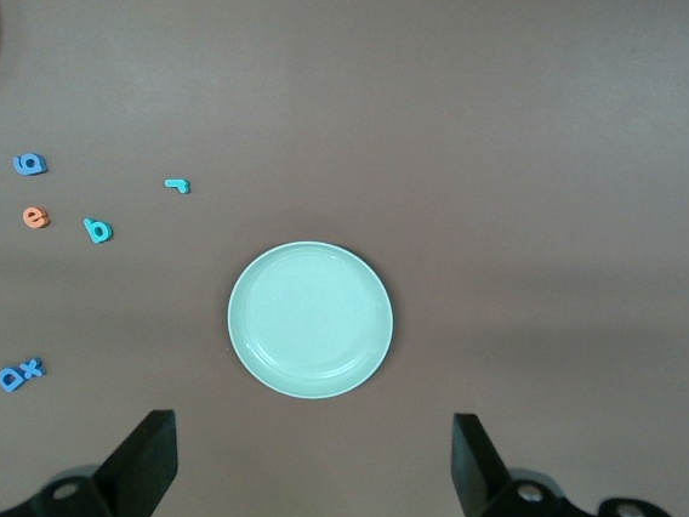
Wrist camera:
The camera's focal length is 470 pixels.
pixel (x=456, y=108) camera range ... 52 centimetres
measured depth of the green plate at (x=309, y=319) ... 58 centimetres
pixel (x=542, y=9) camera depth ... 50 centimetres
pixel (x=1, y=472) vs pixel (x=34, y=100) nearer camera ... pixel (x=34, y=100)
the green plate at (x=309, y=319)–pixel (x=456, y=108) distance ... 30 centimetres
camera range to pixel (x=423, y=374) ... 59 centimetres
